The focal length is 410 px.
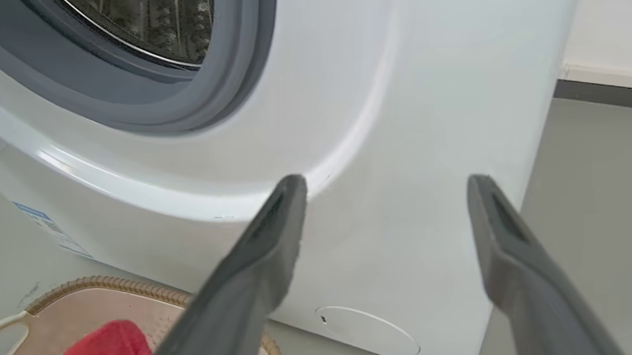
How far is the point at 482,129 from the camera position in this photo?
0.182m

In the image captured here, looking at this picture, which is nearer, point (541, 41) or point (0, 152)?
point (541, 41)

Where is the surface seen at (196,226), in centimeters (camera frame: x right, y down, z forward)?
(-10.8, 4.4, 39.3)

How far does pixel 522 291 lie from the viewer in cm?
7.4

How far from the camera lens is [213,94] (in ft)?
0.896

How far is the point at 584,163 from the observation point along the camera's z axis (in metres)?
0.629

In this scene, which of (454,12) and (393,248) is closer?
(454,12)

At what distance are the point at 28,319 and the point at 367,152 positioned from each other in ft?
1.375

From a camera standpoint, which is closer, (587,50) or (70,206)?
(70,206)

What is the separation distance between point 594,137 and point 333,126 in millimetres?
642

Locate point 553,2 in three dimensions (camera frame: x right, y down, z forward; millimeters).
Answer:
(83, -62, 131)

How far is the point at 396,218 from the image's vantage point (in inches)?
10.31

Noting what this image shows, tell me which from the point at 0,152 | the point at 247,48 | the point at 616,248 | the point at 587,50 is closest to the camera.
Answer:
the point at 247,48

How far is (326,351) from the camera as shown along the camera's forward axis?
0.510 metres

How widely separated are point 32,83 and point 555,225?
63.8 centimetres

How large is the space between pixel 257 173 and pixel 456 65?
0.646ft

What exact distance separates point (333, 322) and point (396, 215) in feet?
0.754

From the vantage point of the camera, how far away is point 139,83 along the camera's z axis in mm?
377

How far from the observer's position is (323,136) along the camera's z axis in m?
0.257

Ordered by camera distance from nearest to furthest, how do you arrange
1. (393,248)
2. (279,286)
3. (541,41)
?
(279,286) < (541,41) < (393,248)

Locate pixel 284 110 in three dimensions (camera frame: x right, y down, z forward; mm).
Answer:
(-20, -43, 262)

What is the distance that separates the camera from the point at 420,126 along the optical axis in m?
0.198

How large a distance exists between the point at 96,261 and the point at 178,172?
38.8cm
